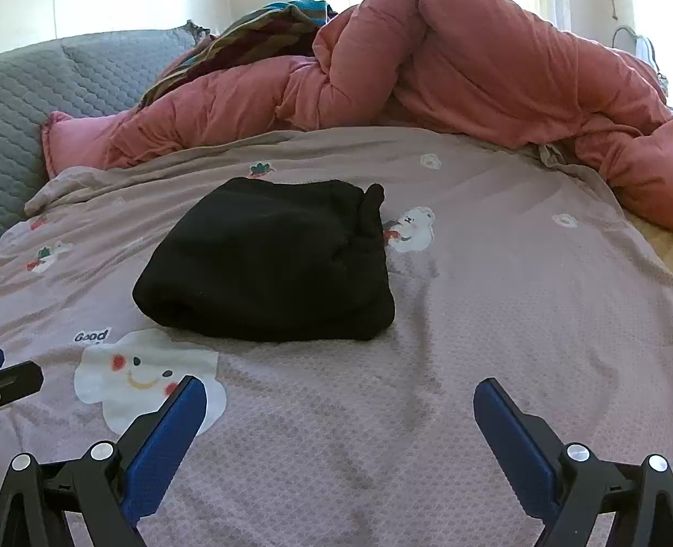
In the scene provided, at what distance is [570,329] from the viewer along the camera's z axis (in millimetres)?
206

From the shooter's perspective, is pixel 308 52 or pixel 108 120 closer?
pixel 308 52

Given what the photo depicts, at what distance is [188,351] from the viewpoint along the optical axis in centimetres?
22.4

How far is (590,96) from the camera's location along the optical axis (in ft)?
1.146

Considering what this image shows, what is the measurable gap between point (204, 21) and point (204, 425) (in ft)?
9.047

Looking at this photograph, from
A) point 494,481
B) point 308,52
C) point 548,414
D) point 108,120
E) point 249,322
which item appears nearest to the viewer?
point 494,481

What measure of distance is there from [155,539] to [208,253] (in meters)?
0.199

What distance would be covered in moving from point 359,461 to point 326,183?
0.296 metres

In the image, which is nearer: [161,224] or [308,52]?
[161,224]

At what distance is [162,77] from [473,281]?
88.6 centimetres

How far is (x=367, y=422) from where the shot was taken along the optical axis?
17.1cm

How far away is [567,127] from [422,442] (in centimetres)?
55.8

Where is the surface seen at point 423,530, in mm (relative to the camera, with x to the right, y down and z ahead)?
(39, 114, 112)

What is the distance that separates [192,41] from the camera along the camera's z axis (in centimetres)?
145.5

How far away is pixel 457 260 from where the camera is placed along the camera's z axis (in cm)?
30.0

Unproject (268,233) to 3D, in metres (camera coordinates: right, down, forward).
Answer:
(-0.052, -0.031, 0.252)

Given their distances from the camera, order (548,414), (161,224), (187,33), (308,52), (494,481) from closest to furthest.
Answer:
(494,481) < (548,414) < (161,224) < (308,52) < (187,33)

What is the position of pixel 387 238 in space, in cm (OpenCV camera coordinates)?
(5.3, -3.7, 34.7)

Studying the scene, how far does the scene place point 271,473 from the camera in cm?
14.9

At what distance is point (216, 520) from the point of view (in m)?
0.124

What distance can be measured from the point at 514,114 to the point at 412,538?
60.8cm

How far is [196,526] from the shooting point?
0.121m

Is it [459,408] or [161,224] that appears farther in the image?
[161,224]
